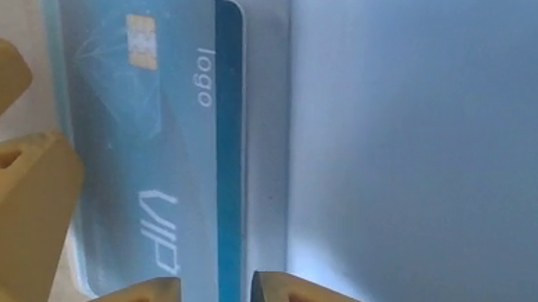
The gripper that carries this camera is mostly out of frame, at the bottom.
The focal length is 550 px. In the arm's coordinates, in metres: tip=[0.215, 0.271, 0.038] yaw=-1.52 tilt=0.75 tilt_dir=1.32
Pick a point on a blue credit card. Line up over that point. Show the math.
Blue credit card: pixel (150, 84)
Spot straight below the gripper: (283, 256)
Error right in the picture: about -0.032 m
Error up in the picture: about 0.031 m
Picture right, in the arm's axes = (cos(yaw), sin(yaw)) = (cos(-1.52), sin(-1.52)) = (0.051, -0.999)
Picture up, in the arm's axes = (-sin(yaw), cos(yaw)) = (0.999, 0.051)
Move = error right * picture right + error up * picture up = -0.032 * (0.051, -0.999) + 0.031 * (0.999, 0.051) = (0.029, 0.034) m
Target = tip + move = (0.215, 0.271) + (0.029, 0.034) = (0.244, 0.305) m
Distance to move = sqrt(0.029^2 + 0.034^2) = 0.045 m
Lined up to begin with (within 0.02 m)? 0.045 >= 0.02, so no
